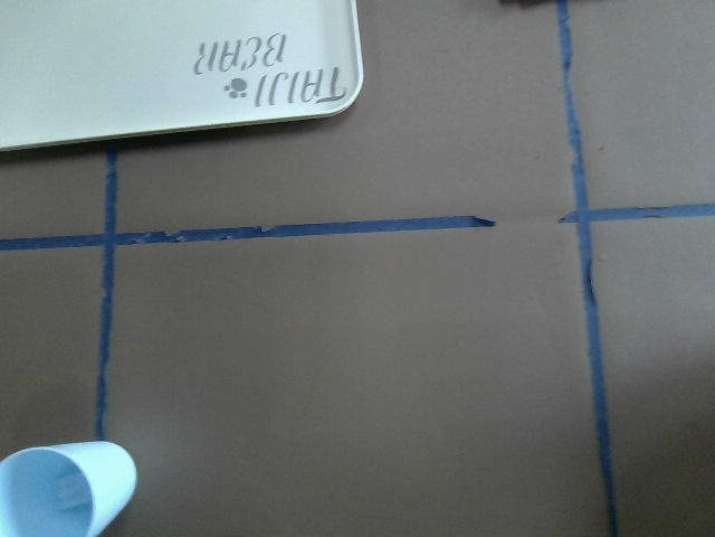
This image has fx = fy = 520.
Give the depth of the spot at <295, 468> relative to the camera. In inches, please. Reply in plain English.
From where the picture was taken, the spot at <295, 468> is about 15.8in away.
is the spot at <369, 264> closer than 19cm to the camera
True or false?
False
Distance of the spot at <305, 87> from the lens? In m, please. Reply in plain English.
The z-distance from the camera to the spot at <305, 87> is 0.446m.
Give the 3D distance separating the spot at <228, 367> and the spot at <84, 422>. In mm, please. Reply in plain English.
In the real scene, the spot at <228, 367> and the spot at <84, 422> are separated by 121mm, point to point.
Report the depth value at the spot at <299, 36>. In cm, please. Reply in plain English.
The camera sees the spot at <299, 36> at a depth of 45.4cm.
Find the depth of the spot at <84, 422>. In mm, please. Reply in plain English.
Looking through the camera, the spot at <84, 422> is about 409mm away.
